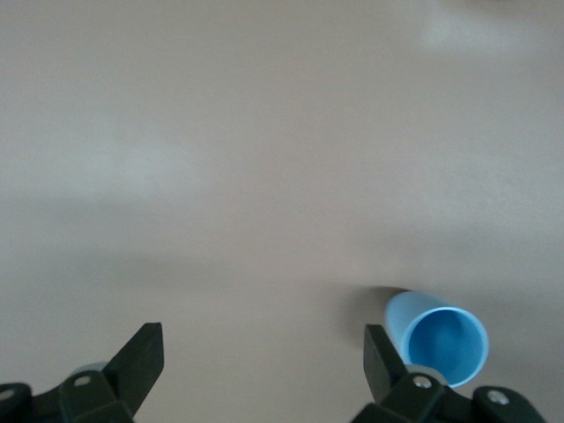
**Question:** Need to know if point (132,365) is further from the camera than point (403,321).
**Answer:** No

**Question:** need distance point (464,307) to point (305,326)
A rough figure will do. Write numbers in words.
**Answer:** Eight inches

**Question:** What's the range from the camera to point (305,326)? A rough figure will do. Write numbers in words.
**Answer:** Sixteen inches

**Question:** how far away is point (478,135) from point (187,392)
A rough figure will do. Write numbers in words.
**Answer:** Nineteen inches

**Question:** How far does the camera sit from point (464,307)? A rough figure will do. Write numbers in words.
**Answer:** Sixteen inches

